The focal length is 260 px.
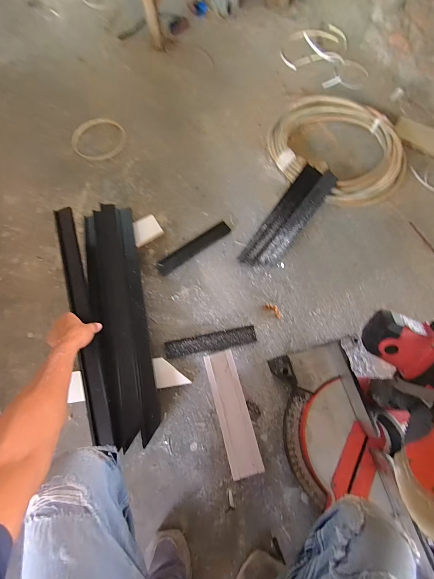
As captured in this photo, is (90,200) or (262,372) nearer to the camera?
(262,372)

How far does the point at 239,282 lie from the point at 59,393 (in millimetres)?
518

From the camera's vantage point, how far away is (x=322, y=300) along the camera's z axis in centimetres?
74.9

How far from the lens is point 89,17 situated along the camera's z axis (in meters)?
1.16

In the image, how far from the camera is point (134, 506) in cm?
59.6

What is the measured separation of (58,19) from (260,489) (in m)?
1.92

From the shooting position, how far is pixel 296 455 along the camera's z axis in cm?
58.1

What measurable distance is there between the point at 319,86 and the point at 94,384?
1300 millimetres

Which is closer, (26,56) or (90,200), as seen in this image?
(90,200)

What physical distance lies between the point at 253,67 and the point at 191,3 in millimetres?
491

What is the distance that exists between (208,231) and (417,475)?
2.345 feet

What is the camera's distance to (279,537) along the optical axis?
571 millimetres

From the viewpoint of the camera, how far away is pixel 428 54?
0.94 meters

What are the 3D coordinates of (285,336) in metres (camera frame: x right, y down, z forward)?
(0.189, 0.130, 0.723)

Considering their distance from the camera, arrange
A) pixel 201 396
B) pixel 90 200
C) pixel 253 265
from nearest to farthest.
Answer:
pixel 201 396 < pixel 253 265 < pixel 90 200

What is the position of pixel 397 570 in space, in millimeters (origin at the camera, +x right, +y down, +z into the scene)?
(227, 354, 329)

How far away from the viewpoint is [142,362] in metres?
0.66

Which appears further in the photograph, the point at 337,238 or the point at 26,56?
the point at 26,56

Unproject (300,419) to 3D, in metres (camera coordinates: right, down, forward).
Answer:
(0.192, 0.300, 0.604)

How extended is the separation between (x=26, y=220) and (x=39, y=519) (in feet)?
2.78

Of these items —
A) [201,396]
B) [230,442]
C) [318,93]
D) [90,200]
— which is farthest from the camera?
[318,93]

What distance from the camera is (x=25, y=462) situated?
305mm

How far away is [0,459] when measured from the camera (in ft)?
0.95
